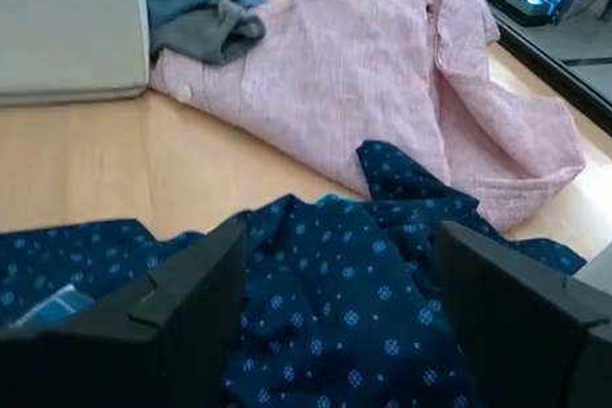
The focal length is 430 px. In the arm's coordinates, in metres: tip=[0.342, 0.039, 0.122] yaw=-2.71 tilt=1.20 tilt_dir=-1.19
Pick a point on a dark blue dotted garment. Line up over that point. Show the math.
Dark blue dotted garment: pixel (347, 343)
Spot straight below the gripper: (305, 358)
Offset right in the image ≈ 0.013 m
Offset up in the image ≈ 0.002 m
Image right, in the arm's axes = (cos(yaw), sin(yaw)) = (cos(-2.71), sin(-2.71)) = (-0.908, -0.418)
Image up, in the arm's axes = (-sin(yaw), cos(yaw)) = (0.418, -0.908)
Move = offset right × image right + offset up × image up = 0.013 × (-0.908, -0.418) + 0.002 × (0.418, -0.908) = (-0.011, -0.007) m
New position = tip + move = (0.342, 0.039) + (-0.011, -0.007) = (0.331, 0.032) m
Length of the move = √((-0.011)² + (-0.007)²) = 0.013 m
Lined up before moving (within 0.02 m)? 0.013 < 0.02, so yes
